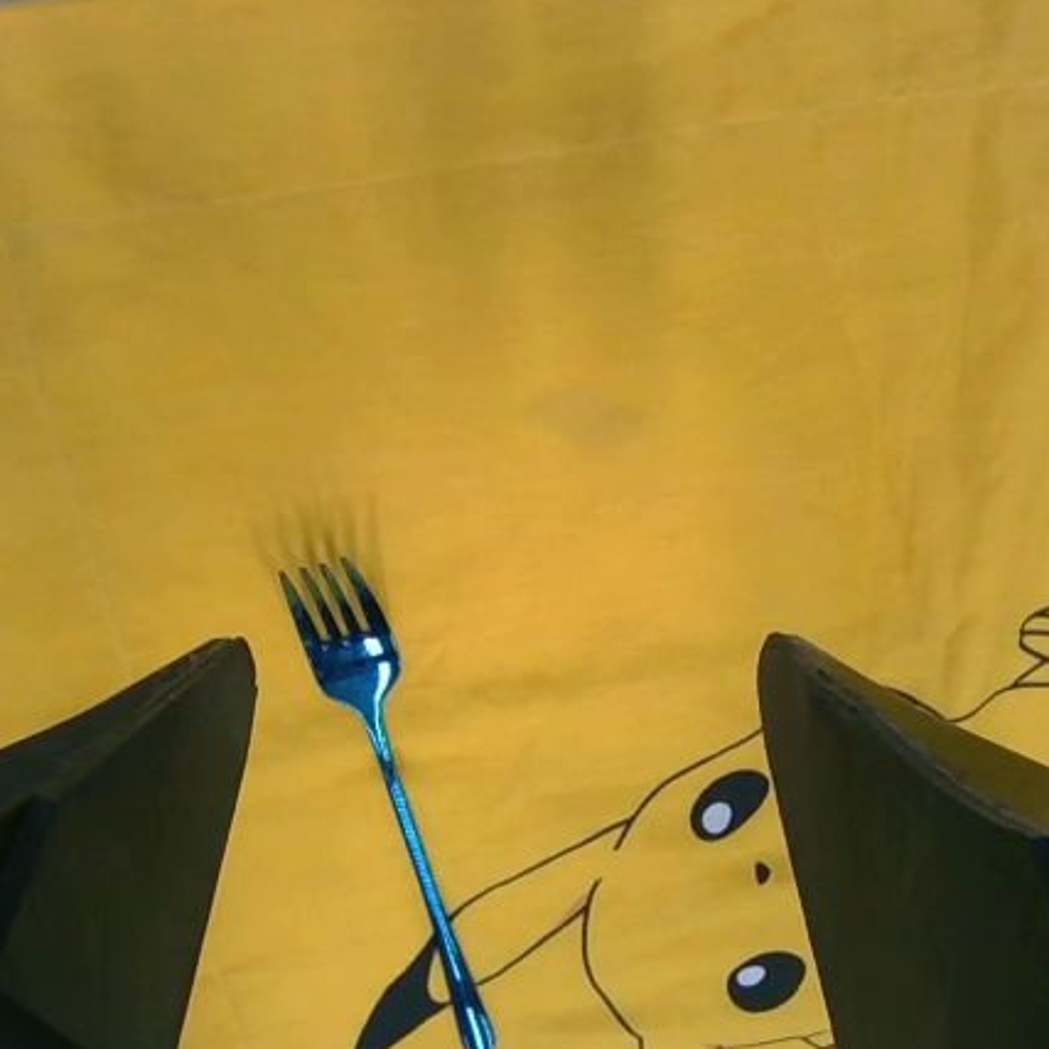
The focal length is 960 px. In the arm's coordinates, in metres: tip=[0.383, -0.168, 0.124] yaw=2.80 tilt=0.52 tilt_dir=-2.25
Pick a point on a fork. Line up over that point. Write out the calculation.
Fork: at (354, 662)
Spot straight below the gripper: (431, 461)
Error right in the picture ≈ -0.023 m
Error up in the picture ≈ -0.057 m
Picture right, in the arm's axes = (cos(yaw), sin(yaw)) = (cos(2.80), sin(2.80)) = (-0.942, 0.335)
Picture up, in the arm's axes = (-sin(yaw), cos(yaw)) = (-0.335, -0.942)
Move = error right × picture right + error up × picture up = -0.023 × (-0.942, 0.335) + (-0.057) × (-0.335, -0.942) = (0.041, 0.046) m
New position = tip + move = (0.383, -0.168) + (0.041, 0.046) = (0.424, -0.122) m
Distance to move = √(0.041² + 0.046²) = 0.062 m
Lined up before the move (within 0.02 m)? 0.062 ≥ 0.02, so no
